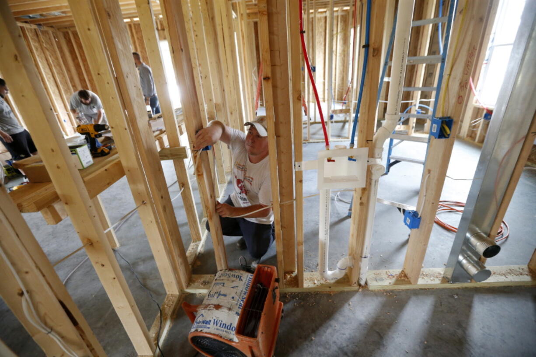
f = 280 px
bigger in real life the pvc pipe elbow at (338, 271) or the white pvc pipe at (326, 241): The white pvc pipe.
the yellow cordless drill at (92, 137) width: 22 centimetres.
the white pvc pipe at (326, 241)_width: 6 centimetres.
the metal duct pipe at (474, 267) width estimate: 11 centimetres.
